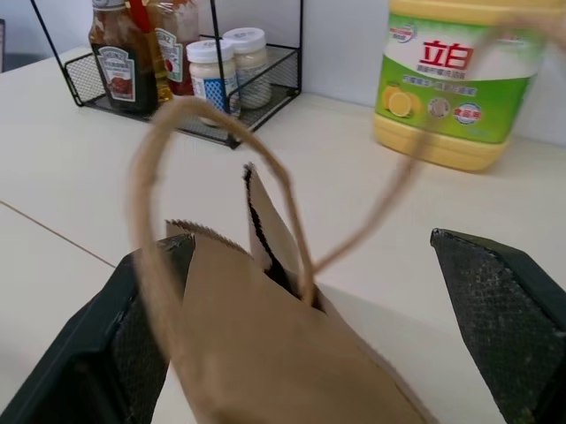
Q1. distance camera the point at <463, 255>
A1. approx. 0.087 meters

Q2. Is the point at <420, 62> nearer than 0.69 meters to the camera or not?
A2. yes

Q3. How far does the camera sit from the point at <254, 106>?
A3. approx. 0.479 meters

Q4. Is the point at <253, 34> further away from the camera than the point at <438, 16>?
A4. yes

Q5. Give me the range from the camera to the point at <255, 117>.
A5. approx. 0.482 meters

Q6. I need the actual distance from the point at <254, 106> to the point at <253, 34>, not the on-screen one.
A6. approx. 0.091 meters

